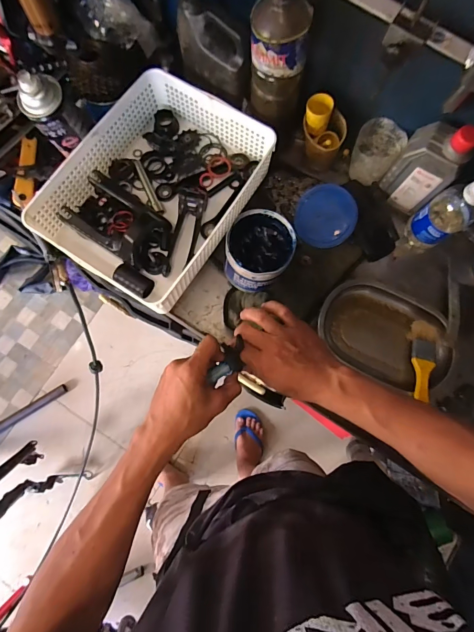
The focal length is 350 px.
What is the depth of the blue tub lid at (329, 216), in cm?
58.4
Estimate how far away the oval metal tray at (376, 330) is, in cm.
57.8
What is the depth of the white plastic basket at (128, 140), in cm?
55.6
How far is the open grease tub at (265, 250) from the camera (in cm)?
54.7
